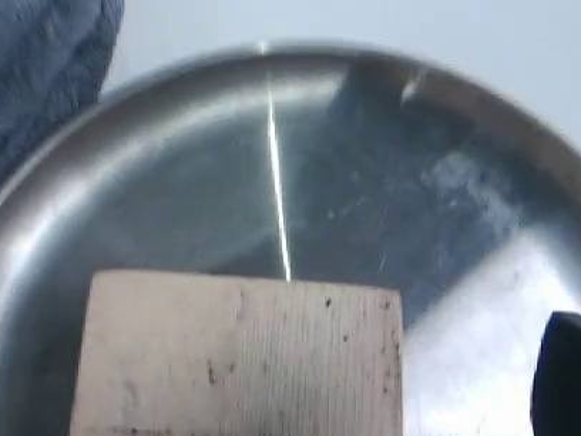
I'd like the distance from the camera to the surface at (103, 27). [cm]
About 24.6 centimeters.
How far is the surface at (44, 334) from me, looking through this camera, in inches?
About 9.3 inches.
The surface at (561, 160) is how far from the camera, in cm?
About 26.0 centimeters.
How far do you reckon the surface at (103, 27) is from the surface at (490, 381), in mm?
About 190 millimeters.
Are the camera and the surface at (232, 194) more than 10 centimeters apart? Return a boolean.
True
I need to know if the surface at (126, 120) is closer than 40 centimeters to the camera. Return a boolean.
True
